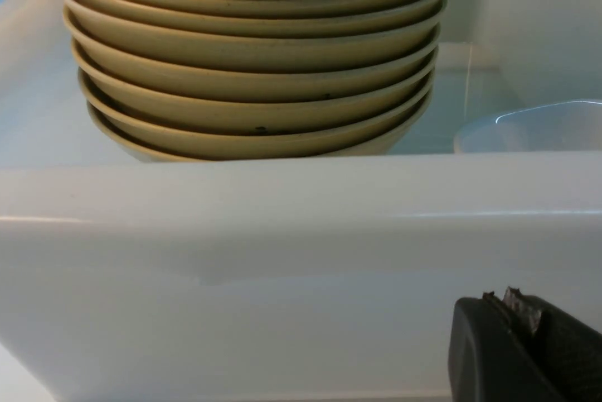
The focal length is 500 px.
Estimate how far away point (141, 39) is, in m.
0.212
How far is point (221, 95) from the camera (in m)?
0.217
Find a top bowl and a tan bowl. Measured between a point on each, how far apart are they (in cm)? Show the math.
Top bowl: pixel (322, 29), depth ≈ 20.4 cm
Tan bowl: pixel (235, 53), depth ≈ 20.6 cm
Gap across the image ≈ 3.7 cm
Depth gap = 20.6 − 20.4 = 0.2 cm
Straight-line distance = √(gap across the image² + depth gap²) = √(3.7² + 0.2²) = 3.7 cm
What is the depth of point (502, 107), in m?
0.453
